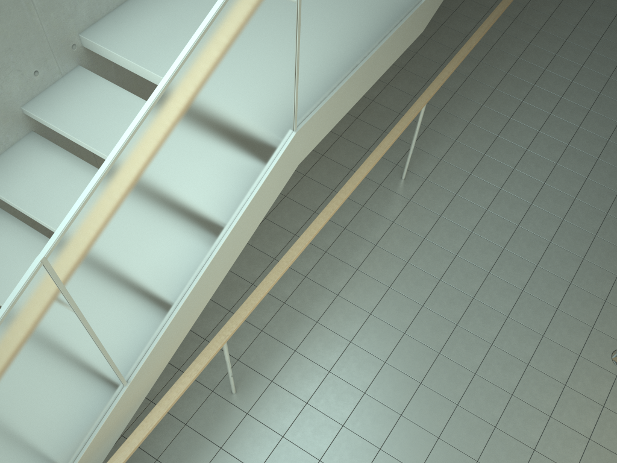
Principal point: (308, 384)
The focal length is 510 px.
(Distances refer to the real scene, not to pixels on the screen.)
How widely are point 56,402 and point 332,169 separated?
12.0 feet

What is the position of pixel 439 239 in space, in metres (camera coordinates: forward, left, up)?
(4.61, -1.18, 1.31)

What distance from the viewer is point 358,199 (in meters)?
4.75

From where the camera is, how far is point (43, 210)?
292cm

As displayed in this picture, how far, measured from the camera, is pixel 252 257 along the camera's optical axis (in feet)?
14.5

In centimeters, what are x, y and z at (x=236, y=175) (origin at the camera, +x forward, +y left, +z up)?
(250, 35, 102)

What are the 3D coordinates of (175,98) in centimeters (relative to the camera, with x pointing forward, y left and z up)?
(185, 48, 104)

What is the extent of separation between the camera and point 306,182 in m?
4.80

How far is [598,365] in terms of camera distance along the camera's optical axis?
4161 millimetres

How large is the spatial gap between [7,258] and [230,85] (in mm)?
1736

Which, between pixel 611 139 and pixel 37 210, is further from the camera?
pixel 611 139

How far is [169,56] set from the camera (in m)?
3.06

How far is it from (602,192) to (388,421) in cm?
329

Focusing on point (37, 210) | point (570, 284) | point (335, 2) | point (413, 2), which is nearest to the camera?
point (335, 2)

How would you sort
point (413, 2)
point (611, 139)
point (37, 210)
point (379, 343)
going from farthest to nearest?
point (611, 139), point (379, 343), point (413, 2), point (37, 210)

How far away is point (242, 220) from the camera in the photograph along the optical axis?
276 centimetres

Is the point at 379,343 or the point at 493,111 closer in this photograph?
the point at 379,343

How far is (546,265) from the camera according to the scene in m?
4.56

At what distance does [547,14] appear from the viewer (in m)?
6.12

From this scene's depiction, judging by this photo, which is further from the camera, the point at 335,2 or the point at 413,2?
the point at 413,2

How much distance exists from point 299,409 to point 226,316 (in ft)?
3.27

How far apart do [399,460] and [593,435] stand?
5.02ft

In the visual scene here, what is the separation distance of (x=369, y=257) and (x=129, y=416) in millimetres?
2598
